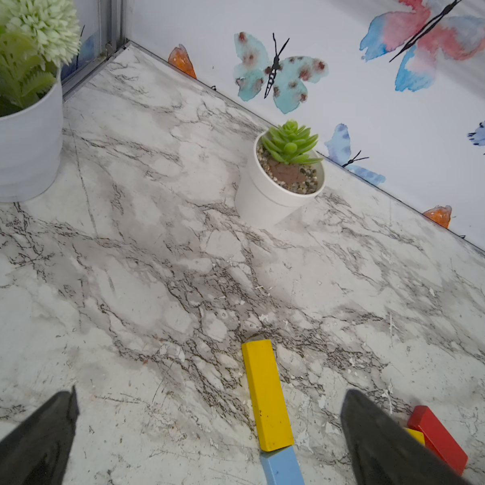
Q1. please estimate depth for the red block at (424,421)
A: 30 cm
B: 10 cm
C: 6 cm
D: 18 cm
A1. A

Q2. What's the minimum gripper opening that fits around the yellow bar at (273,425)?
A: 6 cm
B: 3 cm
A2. B

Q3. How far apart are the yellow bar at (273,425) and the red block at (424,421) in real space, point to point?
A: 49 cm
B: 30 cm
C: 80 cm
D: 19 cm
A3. D

